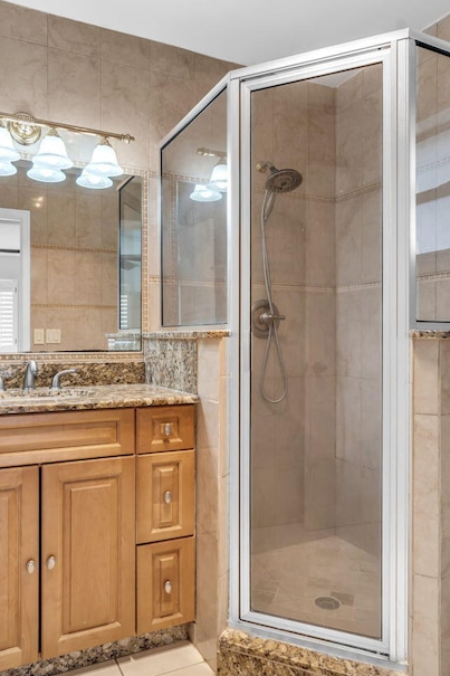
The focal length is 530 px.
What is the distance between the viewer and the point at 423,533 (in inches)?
58.7

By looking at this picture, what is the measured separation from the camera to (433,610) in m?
1.46

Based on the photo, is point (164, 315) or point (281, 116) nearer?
point (281, 116)

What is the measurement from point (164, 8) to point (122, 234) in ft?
3.10

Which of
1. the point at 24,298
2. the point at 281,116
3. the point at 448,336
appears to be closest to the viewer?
the point at 448,336

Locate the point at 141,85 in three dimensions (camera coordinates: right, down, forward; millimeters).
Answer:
(-393, -1163, 2504)

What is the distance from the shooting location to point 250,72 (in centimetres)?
176

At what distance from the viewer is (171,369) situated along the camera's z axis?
216 centimetres

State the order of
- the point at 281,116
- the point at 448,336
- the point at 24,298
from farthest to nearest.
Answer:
1. the point at 24,298
2. the point at 281,116
3. the point at 448,336

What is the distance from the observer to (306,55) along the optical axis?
66.1 inches

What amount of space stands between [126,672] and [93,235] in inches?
68.3

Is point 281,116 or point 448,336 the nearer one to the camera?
point 448,336

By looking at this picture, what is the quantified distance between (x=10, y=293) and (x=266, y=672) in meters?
1.70

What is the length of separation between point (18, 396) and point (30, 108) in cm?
122

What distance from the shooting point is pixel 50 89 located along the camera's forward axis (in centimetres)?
231

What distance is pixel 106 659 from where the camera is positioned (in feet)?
5.83

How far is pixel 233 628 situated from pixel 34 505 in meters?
0.77

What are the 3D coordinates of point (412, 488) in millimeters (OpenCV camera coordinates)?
(534, 434, 1513)

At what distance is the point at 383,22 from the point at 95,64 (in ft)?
4.25

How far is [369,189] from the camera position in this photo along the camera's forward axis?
1656mm

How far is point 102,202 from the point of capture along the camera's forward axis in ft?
7.85

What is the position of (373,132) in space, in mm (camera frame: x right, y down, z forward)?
(444, -614, 1653)
